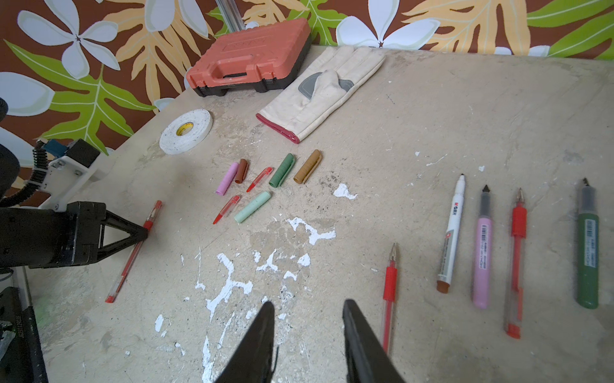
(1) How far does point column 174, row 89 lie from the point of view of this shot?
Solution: 620 millimeters
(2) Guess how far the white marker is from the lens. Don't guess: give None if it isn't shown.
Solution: 217 millimeters
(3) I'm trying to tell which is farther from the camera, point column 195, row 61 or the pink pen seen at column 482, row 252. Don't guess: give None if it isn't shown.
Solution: Point column 195, row 61
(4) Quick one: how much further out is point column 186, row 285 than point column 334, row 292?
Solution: 50 millimeters
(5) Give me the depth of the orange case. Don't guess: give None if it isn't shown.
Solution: 457 millimeters
